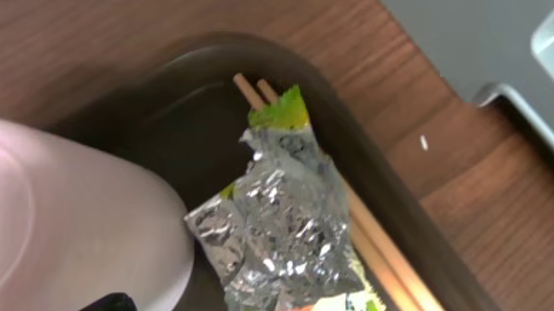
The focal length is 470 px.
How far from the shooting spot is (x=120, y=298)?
95 mm

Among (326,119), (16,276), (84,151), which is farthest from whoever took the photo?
(326,119)

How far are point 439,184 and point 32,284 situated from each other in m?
0.151

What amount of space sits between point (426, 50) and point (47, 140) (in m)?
0.158

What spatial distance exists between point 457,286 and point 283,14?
0.484 feet

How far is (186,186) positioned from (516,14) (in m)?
0.145

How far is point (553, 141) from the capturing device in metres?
0.163

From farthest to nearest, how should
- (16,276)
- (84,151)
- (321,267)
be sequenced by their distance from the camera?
1. (321,267)
2. (84,151)
3. (16,276)

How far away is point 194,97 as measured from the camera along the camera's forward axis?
21.5 centimetres

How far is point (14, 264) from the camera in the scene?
0.117m

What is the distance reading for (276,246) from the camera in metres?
0.180

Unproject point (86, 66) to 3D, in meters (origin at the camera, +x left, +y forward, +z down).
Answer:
(0.086, 0.228, -0.041)

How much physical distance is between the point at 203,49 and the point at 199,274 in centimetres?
9.5

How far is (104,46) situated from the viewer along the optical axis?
23.0 cm

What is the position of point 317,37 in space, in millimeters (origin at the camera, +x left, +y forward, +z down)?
(-20, 222, -56)

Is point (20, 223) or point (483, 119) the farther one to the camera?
point (483, 119)

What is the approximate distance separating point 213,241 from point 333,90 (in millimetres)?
85

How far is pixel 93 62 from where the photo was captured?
8.97 inches

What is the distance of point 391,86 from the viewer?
211 mm

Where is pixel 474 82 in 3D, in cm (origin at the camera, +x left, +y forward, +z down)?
(-8.5, 18.8, -3.2)

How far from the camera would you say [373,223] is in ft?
0.610

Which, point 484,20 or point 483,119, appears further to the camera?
point 483,119

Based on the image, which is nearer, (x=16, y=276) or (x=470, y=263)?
(x=16, y=276)
